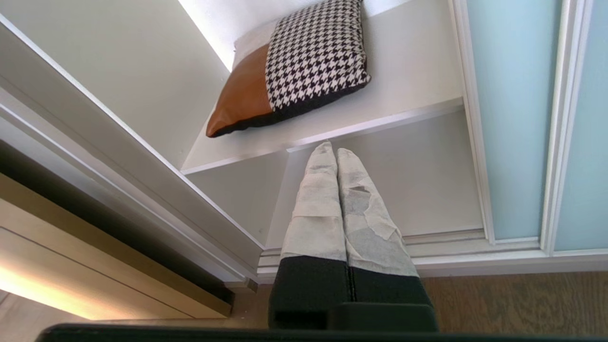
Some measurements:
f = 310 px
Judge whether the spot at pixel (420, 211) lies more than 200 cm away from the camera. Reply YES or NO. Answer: NO.
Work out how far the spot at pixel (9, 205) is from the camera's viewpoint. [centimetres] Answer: Approximately 64.4 cm.
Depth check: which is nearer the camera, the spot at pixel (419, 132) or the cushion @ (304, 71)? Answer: The cushion @ (304, 71).
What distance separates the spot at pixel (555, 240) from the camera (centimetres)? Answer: Approximately 69.3 cm.
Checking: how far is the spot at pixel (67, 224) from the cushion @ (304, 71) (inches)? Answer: Approximately 26.2 in.
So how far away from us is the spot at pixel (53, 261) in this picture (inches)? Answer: Approximately 31.6 in.
